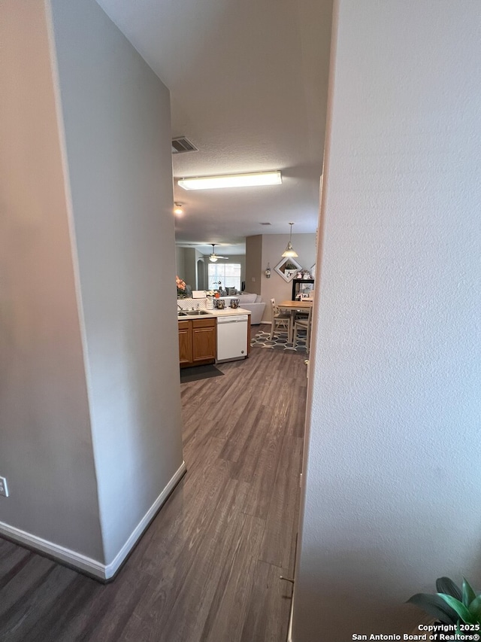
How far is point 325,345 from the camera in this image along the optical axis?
77 cm

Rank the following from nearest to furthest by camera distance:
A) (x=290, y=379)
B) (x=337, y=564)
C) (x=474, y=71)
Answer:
(x=474, y=71), (x=337, y=564), (x=290, y=379)

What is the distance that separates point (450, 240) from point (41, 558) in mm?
2349

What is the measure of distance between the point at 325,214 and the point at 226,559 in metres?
1.77

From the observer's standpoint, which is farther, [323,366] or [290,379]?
[290,379]

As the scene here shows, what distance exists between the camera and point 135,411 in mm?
1395

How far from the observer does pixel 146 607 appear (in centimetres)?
117

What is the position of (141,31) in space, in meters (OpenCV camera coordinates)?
(-0.46, -1.35, 1.17)

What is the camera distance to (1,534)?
148cm

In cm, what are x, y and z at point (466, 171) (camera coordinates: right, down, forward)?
(58, -38, 64)

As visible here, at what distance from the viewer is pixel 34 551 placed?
1.40 m

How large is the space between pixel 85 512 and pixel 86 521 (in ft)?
0.16

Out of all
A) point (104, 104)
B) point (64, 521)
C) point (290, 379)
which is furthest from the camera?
point (290, 379)

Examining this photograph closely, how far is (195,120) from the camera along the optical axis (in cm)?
188

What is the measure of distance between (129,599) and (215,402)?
1901 millimetres

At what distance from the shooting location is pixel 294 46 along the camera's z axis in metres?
1.26

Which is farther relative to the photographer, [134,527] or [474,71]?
[134,527]

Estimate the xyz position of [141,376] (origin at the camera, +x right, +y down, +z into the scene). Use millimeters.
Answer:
(-562, 316, 1428)

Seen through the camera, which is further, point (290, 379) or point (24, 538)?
point (290, 379)

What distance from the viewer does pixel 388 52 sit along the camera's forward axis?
62 centimetres

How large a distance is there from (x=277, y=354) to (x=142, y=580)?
3927 mm

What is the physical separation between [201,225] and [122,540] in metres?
5.82

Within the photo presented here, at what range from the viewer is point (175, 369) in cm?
181
